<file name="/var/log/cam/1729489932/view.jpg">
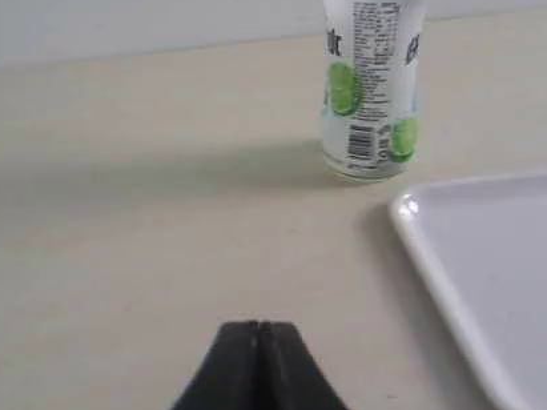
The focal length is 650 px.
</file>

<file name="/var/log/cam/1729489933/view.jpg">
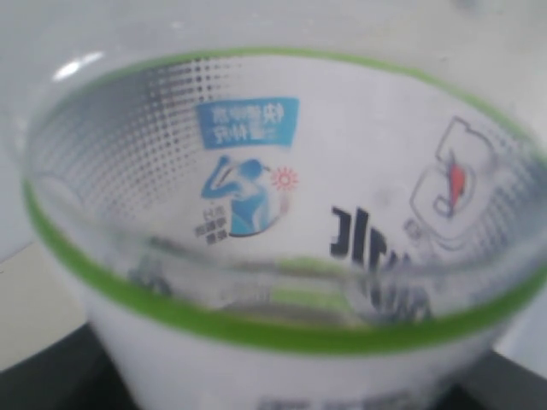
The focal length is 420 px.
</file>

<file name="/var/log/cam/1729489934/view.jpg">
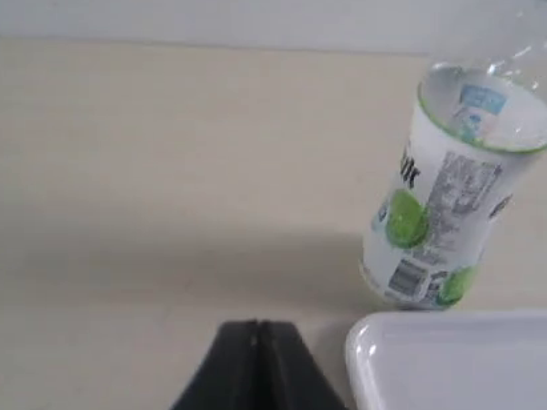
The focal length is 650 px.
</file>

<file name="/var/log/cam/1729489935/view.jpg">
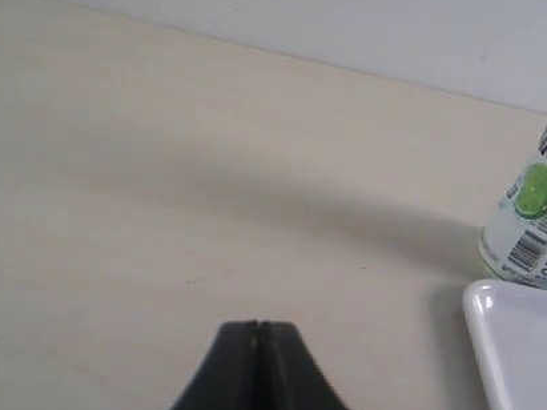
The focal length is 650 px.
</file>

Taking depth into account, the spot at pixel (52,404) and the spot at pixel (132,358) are 43 mm apart.
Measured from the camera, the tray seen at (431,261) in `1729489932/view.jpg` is 373 mm away.
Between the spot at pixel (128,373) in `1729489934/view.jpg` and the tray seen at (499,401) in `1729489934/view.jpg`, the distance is 202 mm.
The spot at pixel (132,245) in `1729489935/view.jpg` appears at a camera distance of 382 mm.
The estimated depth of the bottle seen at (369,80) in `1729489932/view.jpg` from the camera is 406 mm.
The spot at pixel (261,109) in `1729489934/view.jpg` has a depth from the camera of 534 mm.
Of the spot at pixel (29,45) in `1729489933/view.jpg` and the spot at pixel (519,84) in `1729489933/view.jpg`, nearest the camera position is the spot at pixel (29,45) in `1729489933/view.jpg`.
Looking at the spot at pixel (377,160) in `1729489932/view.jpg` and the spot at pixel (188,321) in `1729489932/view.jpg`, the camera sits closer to the spot at pixel (188,321) in `1729489932/view.jpg`.
